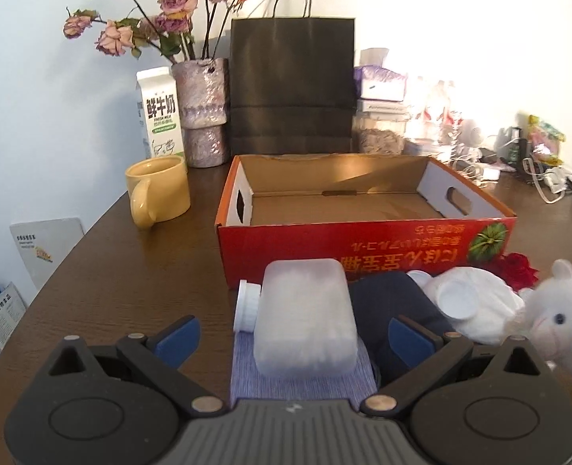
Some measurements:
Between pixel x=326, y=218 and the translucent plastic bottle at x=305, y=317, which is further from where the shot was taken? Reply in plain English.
That's pixel x=326, y=218.
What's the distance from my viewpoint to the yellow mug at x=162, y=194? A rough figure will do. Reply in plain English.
Estimated at 39 cm.
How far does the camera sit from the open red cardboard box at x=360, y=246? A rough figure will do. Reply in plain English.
About 27 cm from the camera.
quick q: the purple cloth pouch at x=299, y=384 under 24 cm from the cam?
yes
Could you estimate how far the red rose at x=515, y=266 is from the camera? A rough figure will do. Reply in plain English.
About 25 cm.
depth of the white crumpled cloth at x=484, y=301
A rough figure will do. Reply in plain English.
Maybe 22 cm.
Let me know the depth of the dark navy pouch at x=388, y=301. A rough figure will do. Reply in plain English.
The camera is 22 cm from the dark navy pouch at x=388, y=301.
